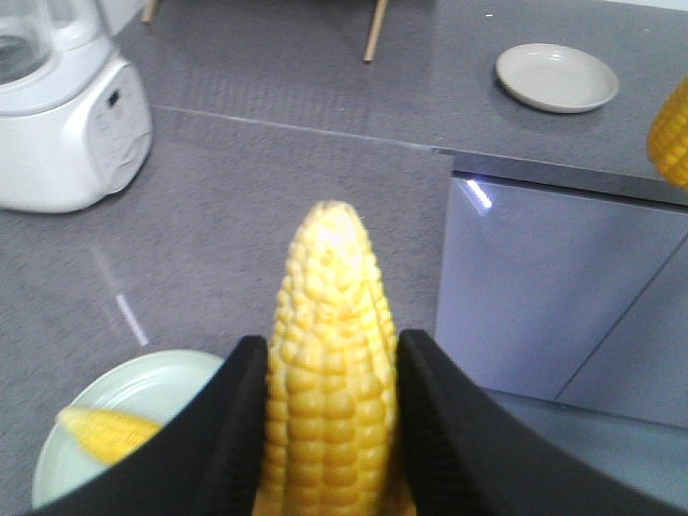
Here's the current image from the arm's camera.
Looking at the point at (540, 339) and the point at (568, 493), what sits nearer the lens is the point at (568, 493).
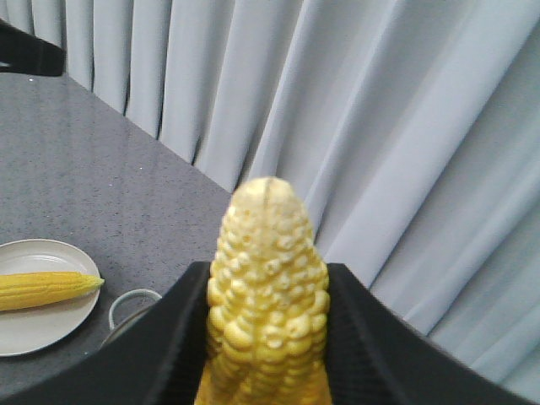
Looking at the point at (473, 26) and the point at (347, 353), what sits nearer the lens is the point at (347, 353).
